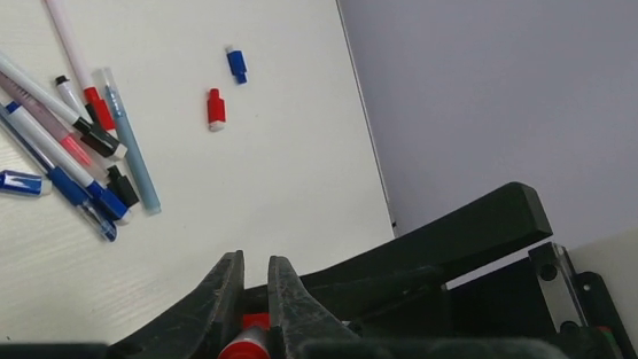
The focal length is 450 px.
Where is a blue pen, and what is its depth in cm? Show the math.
Position in the image: (137, 165)
Endpoints: (101, 69), (155, 214)
Span in the image = √((155 - 101)² + (214 - 69)²) = 155 px
Physical span ≈ 11.8 cm
Distance from the camera = focal length × physical span / span in the image = 450 × 11.8 / 155 = 34.3 cm
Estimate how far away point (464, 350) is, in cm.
3.4
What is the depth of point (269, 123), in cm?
51.2
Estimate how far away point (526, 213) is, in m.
0.150
